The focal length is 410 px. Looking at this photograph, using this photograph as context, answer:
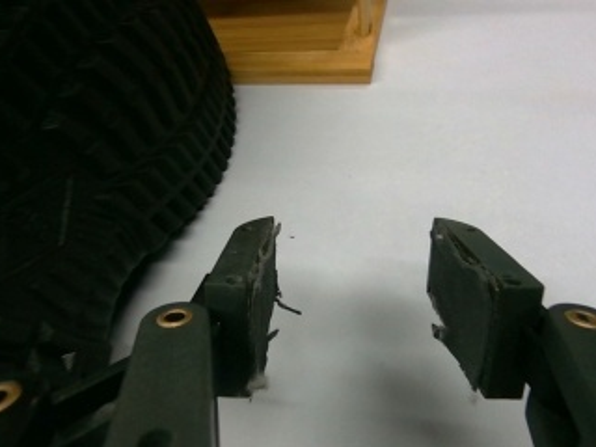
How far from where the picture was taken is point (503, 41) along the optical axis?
0.224m

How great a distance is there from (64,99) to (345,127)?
12.1 cm

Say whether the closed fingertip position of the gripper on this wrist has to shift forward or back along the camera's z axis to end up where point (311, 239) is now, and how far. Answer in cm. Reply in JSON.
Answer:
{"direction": "forward", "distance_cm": 4.8}

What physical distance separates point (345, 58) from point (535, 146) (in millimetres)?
109

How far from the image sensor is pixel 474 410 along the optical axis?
0.112m

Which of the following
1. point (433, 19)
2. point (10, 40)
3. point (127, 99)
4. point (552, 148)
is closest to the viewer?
point (10, 40)

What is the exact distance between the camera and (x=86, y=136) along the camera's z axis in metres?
0.128

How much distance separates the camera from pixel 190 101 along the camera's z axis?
0.568 ft

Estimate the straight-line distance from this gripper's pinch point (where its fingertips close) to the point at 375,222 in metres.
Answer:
0.051

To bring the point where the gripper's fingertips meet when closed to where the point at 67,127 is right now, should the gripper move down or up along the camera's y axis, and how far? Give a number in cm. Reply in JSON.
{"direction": "up", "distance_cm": 3.5}

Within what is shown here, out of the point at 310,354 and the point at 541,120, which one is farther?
the point at 541,120

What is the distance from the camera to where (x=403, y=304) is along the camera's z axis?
13.6cm

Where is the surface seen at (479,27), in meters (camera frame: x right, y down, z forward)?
(0.110, -0.119, 0.239)

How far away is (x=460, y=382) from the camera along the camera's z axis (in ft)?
0.384

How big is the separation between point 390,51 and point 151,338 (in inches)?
8.80

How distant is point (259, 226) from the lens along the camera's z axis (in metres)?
0.096

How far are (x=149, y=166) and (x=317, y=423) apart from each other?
0.103 meters

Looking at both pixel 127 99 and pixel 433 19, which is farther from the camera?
pixel 433 19

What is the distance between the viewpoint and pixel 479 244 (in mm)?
82

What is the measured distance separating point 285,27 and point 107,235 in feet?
0.651

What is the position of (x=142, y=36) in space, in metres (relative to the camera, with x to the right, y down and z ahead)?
(-0.056, -0.068, 0.149)

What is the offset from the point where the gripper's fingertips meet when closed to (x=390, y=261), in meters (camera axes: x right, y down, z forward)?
(0.019, 0.008, 0.035)

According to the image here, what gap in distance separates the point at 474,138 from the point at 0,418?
18.4cm

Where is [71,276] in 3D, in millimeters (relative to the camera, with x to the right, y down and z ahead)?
(-66, 16, 122)

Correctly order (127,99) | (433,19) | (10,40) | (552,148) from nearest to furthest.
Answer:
(10,40)
(127,99)
(552,148)
(433,19)

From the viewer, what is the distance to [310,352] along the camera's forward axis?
0.430 ft

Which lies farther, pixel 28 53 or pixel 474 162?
pixel 474 162
